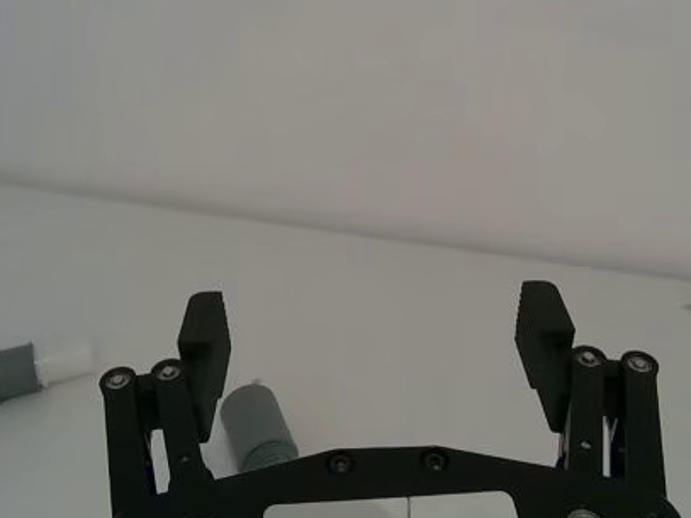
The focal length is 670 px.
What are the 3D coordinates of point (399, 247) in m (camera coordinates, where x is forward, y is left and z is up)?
(0.484, -0.039, 0.009)

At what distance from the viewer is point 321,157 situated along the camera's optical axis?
47.1 cm

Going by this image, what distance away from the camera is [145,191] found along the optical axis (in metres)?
0.52

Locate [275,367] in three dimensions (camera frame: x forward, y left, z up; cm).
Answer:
(38.1, 3.9, -6.1)

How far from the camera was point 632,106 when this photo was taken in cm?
40.0

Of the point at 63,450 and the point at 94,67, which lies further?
the point at 94,67

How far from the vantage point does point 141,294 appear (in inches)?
16.84

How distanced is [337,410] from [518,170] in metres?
0.20

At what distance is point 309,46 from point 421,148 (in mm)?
100

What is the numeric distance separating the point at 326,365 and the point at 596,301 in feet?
0.59

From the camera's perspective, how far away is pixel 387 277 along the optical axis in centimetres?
45.5

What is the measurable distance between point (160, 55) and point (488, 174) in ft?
0.79

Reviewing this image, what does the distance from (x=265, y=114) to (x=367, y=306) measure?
152 mm

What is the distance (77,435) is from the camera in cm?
33.2

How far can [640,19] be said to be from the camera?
1.223 feet

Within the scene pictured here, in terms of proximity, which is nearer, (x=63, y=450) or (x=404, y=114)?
(x=63, y=450)

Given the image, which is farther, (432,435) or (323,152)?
(323,152)

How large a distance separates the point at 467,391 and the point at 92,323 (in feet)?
0.74

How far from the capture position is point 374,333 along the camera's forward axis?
40.9 cm

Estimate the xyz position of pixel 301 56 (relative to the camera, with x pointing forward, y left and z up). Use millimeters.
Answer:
(433, 29, 133)

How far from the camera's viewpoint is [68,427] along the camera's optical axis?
0.34 metres
